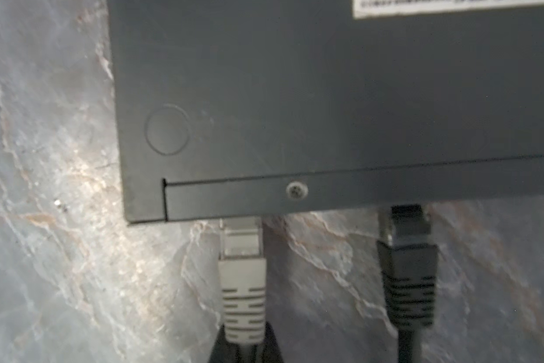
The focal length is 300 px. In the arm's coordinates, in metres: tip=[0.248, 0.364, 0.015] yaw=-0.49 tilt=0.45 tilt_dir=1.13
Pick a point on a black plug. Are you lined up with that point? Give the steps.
Black plug: pixel (407, 246)
Going straight down, the gripper lands at: (239, 333)
Offset right in the picture: about 0.047 m
Offset up in the picture: about 0.032 m
Picture right, in the arm's axes = (cos(yaw), sin(yaw)) = (cos(-0.49), sin(-0.49)) = (0.882, -0.471)
Picture up, in the arm's axes = (-sin(yaw), cos(yaw)) = (0.471, 0.882)
Move = offset right * picture right + offset up * picture up = 0.047 * (0.882, -0.471) + 0.032 * (0.471, 0.882) = (0.057, 0.006) m
Target = tip + move = (0.248, 0.364) + (0.057, 0.006) = (0.305, 0.370) m
Length of the move = sqrt(0.057^2 + 0.006^2) = 0.057 m
Lined up (within 0.02 m)? 0.057 >= 0.02, so no
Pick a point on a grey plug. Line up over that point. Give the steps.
Grey plug: pixel (241, 265)
Going straight down, the gripper lands at: (239, 333)
Offset right in the picture: about 0.002 m
Offset up in the picture: about 0.027 m
Picture right, in the arm's axes = (cos(yaw), sin(yaw)) = (cos(-0.49), sin(-0.49)) = (0.882, -0.471)
Picture up, in the arm's axes = (-sin(yaw), cos(yaw)) = (0.471, 0.882)
Move = offset right * picture right + offset up * picture up = 0.002 * (0.882, -0.471) + 0.027 * (0.471, 0.882) = (0.014, 0.023) m
Target = tip + move = (0.248, 0.364) + (0.014, 0.023) = (0.262, 0.387) m
Length of the move = sqrt(0.014^2 + 0.023^2) = 0.027 m
Lined up before moving (within 0.02 m)? 0.027 >= 0.02, so no
